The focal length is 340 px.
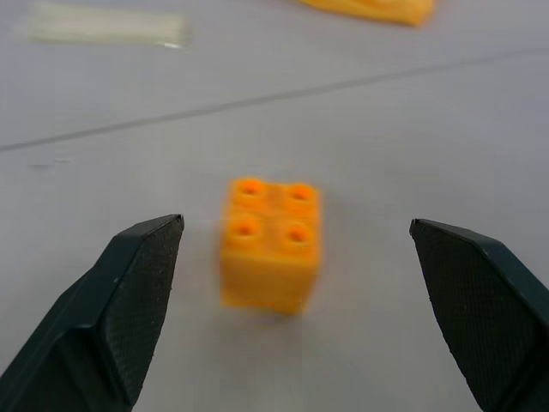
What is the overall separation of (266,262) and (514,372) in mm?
66

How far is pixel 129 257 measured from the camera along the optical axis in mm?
68

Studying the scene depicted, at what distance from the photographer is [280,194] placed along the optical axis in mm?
125

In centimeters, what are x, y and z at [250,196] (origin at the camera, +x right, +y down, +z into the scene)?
(-0.9, -0.4, 12.4)

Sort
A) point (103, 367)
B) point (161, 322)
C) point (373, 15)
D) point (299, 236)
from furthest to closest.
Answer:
point (373, 15) → point (299, 236) → point (161, 322) → point (103, 367)

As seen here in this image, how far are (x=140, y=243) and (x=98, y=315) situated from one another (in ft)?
0.06

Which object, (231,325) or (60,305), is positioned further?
(231,325)

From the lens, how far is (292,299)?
0.12 meters

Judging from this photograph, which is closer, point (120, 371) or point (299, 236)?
point (120, 371)

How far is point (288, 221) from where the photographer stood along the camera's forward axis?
4.55 inches

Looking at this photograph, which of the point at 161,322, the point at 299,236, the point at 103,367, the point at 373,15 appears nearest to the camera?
the point at 103,367

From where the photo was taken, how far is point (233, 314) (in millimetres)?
121

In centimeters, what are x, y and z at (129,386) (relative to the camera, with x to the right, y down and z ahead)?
(-2.8, 3.5, 6.5)

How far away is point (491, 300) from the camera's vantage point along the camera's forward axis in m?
0.07

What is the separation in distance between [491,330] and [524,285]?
11mm

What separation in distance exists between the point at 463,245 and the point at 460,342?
0.072 ft

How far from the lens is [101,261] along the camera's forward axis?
6.7cm

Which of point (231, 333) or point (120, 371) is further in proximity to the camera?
point (231, 333)

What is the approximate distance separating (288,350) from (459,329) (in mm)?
57

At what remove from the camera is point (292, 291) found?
0.12 metres

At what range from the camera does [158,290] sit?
8.1cm

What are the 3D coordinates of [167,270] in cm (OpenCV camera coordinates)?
(-2.9, 1.7, 9.2)
